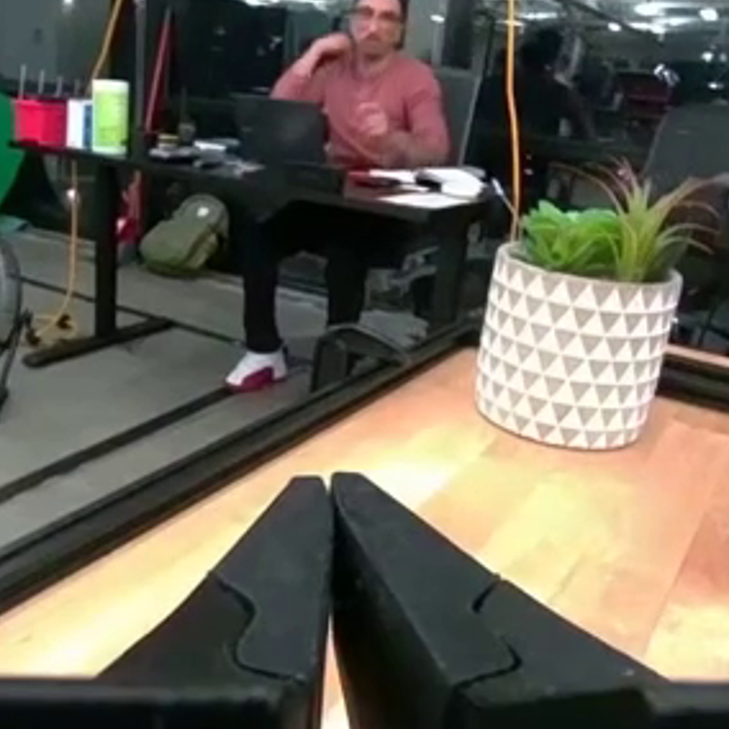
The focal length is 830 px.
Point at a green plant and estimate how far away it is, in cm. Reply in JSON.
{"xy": [619, 242], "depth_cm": 58.4}
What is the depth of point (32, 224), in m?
3.79
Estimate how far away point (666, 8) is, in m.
3.04
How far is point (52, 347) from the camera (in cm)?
296.0
